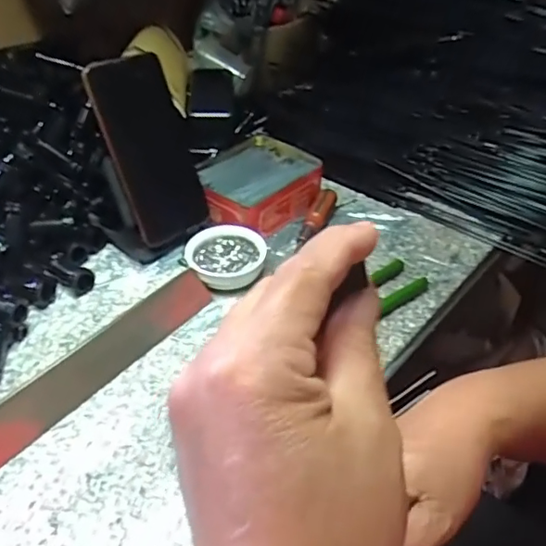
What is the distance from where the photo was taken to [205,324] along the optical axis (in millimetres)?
486

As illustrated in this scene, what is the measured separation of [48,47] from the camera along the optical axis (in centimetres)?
70.9

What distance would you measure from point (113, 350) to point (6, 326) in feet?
0.305

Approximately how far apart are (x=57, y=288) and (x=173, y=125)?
0.207 m

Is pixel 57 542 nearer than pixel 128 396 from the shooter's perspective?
Yes

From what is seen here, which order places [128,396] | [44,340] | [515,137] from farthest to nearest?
[515,137]
[44,340]
[128,396]

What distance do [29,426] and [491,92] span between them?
0.592 meters

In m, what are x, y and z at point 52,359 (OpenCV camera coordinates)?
(-0.181, 0.071, 0.458)

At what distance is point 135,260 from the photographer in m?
0.550

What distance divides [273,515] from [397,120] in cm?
62.5

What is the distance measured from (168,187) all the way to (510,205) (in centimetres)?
35.8

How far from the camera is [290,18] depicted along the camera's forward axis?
83.9 centimetres

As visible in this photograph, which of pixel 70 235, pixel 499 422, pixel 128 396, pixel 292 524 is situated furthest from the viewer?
pixel 70 235

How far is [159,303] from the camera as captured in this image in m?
0.478

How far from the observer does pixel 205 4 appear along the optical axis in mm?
823

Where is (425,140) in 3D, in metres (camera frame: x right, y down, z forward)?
(0.180, -0.157, 0.658)

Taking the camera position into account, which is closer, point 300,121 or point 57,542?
point 57,542

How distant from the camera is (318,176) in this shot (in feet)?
1.970

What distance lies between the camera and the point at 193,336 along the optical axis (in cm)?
47.5

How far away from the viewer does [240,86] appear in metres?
0.815

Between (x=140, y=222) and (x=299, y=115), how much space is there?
29.8 cm

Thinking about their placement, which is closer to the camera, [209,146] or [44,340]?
[44,340]

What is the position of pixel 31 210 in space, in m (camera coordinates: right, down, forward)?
(-0.240, -0.062, 0.554)
